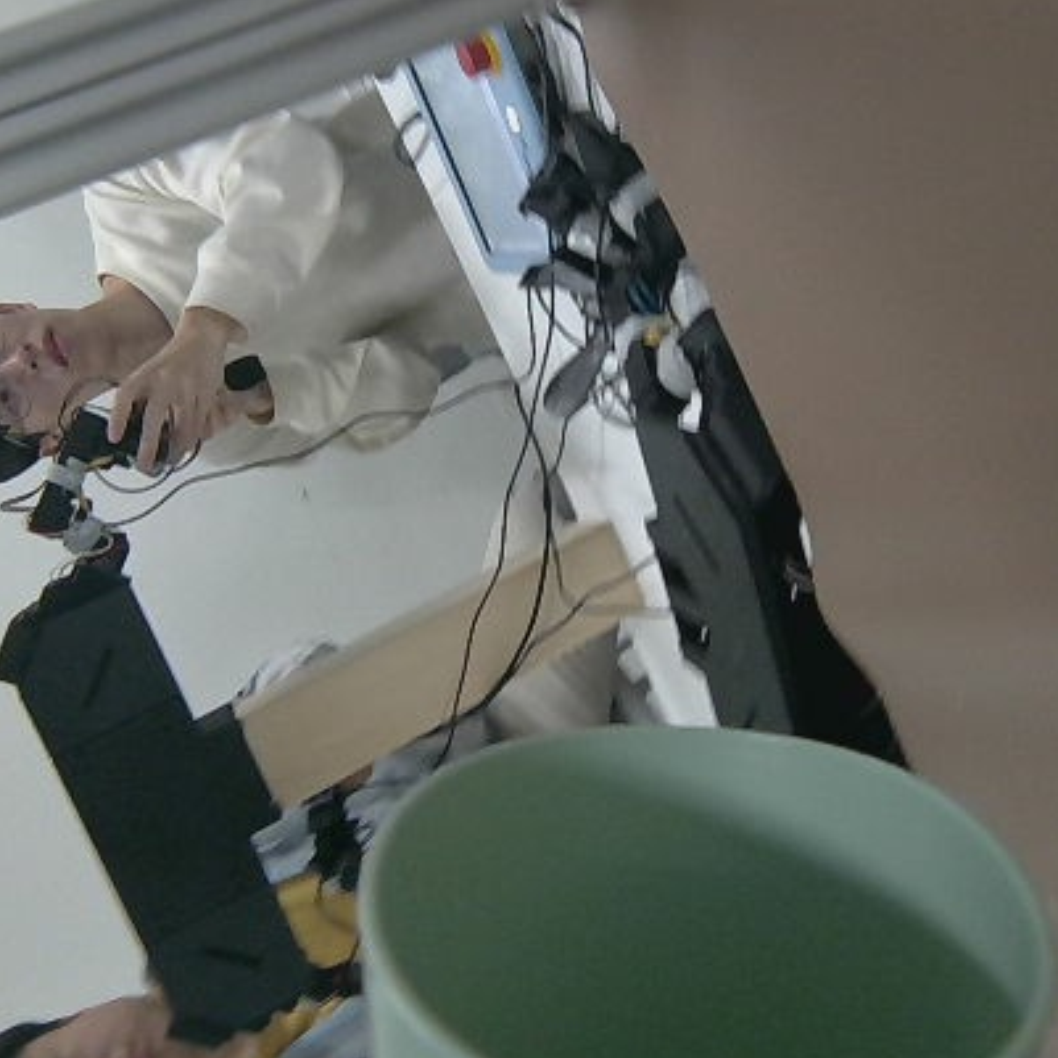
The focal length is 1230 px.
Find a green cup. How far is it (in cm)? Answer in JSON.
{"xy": [600, 898], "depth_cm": 17.1}
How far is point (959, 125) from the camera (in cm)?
38.7
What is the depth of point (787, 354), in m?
0.543
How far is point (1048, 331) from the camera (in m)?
0.389
